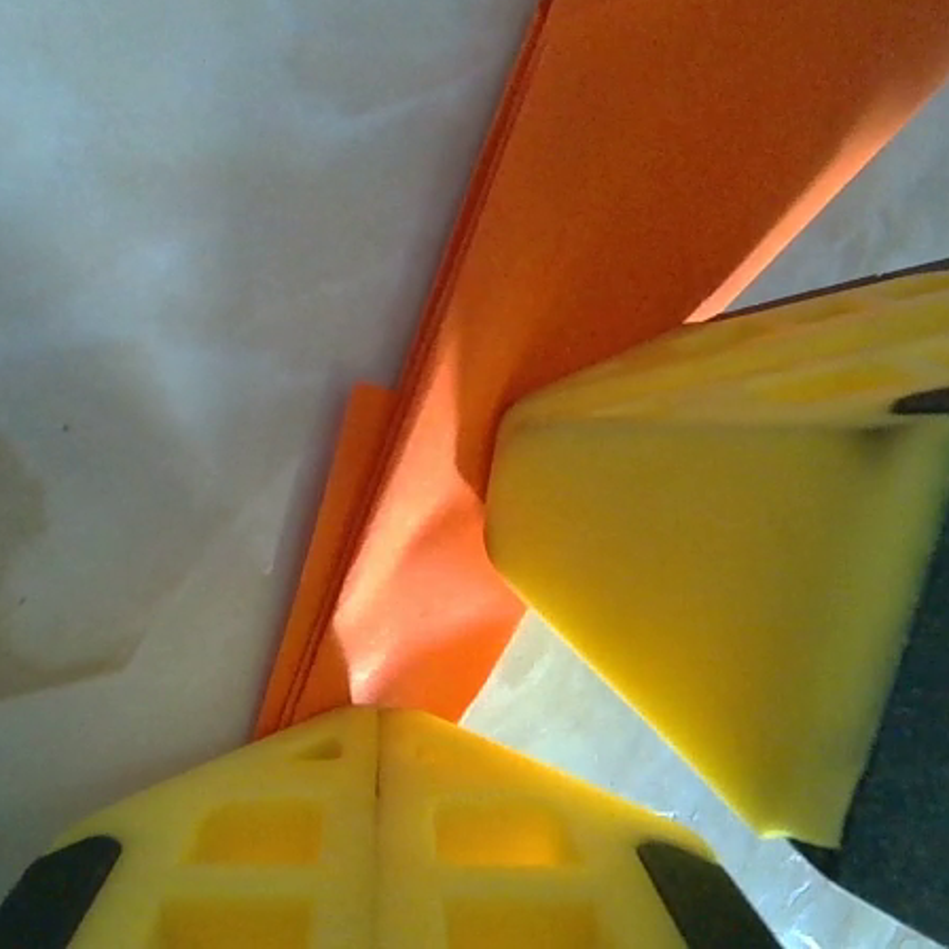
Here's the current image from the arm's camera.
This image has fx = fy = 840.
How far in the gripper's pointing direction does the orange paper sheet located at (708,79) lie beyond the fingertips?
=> 4.3 cm
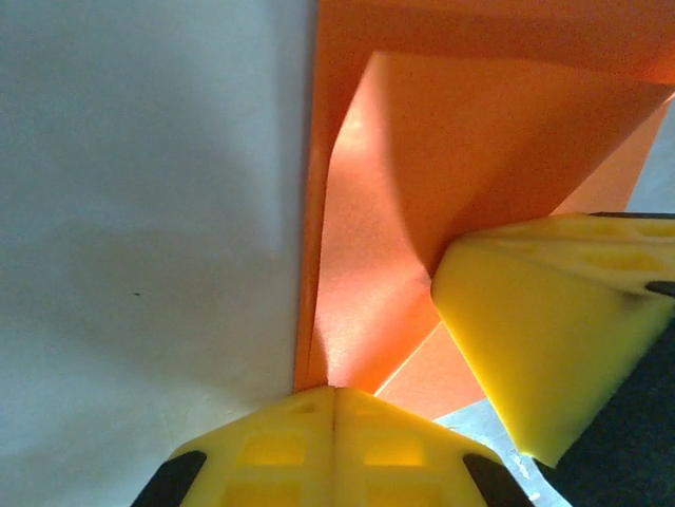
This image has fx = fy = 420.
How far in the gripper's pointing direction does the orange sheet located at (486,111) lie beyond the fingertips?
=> 1.0 cm
